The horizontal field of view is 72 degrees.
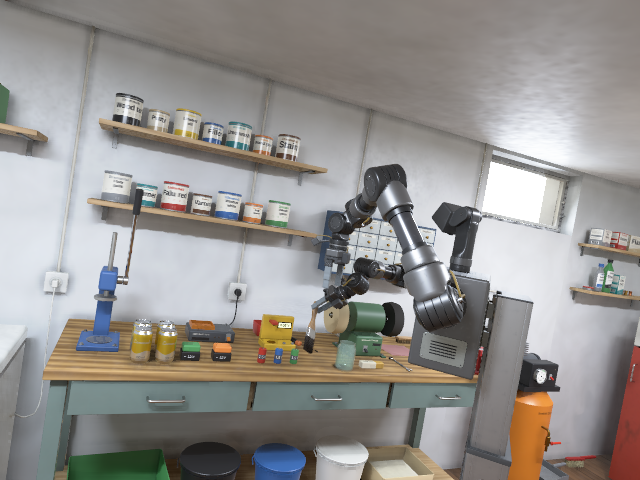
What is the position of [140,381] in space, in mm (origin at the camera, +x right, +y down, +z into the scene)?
(-611, 482, 1508)

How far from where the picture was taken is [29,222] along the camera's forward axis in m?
1.852

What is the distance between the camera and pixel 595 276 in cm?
316.0

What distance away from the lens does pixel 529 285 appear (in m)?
3.028

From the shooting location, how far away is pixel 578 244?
316.3 cm

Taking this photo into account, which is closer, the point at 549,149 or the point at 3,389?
the point at 3,389

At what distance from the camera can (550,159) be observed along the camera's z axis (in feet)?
9.530

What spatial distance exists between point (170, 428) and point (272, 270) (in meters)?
0.916

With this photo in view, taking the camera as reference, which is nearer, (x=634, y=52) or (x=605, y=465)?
(x=634, y=52)

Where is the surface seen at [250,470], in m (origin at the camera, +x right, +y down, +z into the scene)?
(-0.341, 1.131, 2.173)

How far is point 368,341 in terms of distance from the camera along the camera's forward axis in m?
2.106

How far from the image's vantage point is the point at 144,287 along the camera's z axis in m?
2.056

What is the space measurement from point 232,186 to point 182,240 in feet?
1.158

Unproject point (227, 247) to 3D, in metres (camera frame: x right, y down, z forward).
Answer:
(-0.457, 0.037, 2.189)

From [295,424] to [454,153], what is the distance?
5.970 ft

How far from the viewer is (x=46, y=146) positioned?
1.849m

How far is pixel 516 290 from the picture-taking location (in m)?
2.985

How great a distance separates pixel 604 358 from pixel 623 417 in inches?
19.33

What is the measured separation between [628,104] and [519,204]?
4.365m

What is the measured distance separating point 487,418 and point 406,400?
76.1 centimetres

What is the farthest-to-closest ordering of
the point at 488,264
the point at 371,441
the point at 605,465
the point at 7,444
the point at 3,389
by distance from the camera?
the point at 605,465 > the point at 488,264 > the point at 371,441 > the point at 7,444 > the point at 3,389

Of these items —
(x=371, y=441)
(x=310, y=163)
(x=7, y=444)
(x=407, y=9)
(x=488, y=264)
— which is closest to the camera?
(x=407, y=9)

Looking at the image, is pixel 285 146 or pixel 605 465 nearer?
pixel 285 146
